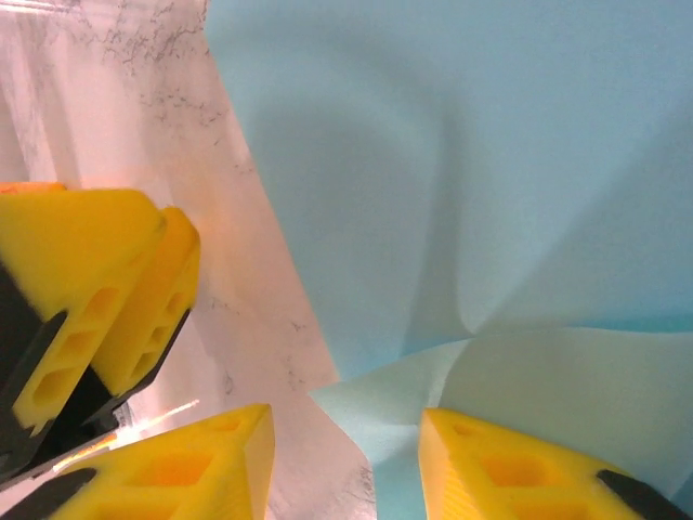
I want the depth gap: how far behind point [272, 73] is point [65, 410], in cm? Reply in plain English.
The depth gap between point [272, 73] and the farther point [65, 410] is 3.3 cm.
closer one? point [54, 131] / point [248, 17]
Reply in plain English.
Point [54, 131] and point [248, 17] differ in depth, and the closer of them is point [248, 17].
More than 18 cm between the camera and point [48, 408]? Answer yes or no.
no
